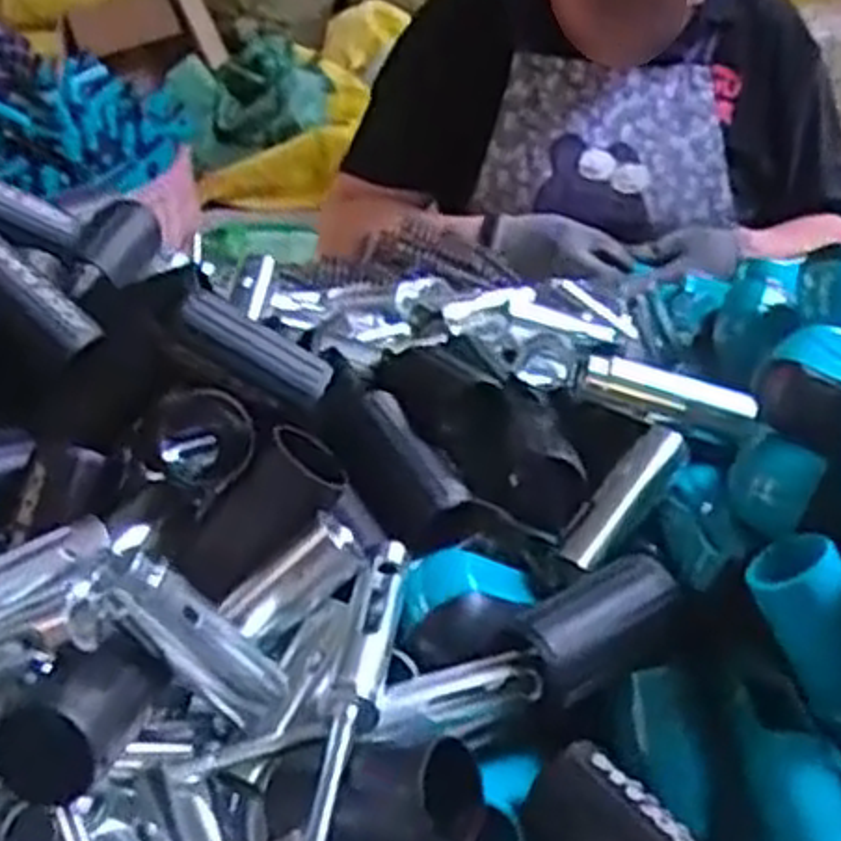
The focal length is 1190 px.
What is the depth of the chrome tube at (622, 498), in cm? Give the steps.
Edges: (672, 429), (575, 567)
True size ~ 6.5 cm
Apparent size = sqrt((672 - 575)**2 + (567 - 429)**2) = 169 px
Distance = focal length * true size / apparent size = 1190 * 6.5 / 169 = 45.8 cm
